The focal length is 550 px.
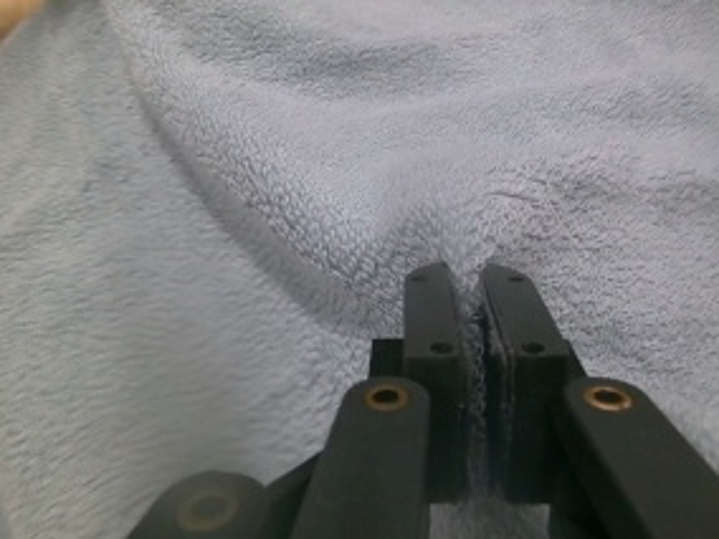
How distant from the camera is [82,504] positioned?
0.490 ft

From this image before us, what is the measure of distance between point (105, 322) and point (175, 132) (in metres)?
0.074

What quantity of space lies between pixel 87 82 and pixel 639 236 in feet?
0.751

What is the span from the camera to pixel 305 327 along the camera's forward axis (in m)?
0.174

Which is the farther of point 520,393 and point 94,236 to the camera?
point 94,236

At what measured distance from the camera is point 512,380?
0.253 ft

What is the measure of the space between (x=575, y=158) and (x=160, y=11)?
0.596 ft

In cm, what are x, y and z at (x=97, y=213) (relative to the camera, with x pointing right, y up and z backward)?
(-9.4, 2.0, -21.0)

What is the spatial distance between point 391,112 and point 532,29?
0.081 meters

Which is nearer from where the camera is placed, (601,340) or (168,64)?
(601,340)

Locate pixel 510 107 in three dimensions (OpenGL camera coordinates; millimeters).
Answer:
(59, 63, -211)

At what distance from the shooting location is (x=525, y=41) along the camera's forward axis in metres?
0.232

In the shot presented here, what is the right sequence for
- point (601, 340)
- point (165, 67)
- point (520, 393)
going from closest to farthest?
point (520, 393), point (601, 340), point (165, 67)

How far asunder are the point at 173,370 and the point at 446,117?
5.20 inches

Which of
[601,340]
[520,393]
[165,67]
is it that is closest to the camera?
[520,393]

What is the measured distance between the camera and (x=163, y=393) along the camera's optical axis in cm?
17.5

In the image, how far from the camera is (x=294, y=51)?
0.228 meters

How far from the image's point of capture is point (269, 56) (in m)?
0.228

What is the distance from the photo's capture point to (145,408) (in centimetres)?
17.3

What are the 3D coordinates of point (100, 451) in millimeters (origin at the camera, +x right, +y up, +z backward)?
(-74, -53, -165)

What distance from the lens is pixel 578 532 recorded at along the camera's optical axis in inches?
2.62

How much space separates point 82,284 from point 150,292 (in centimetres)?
2.4

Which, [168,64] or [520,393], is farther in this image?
[168,64]
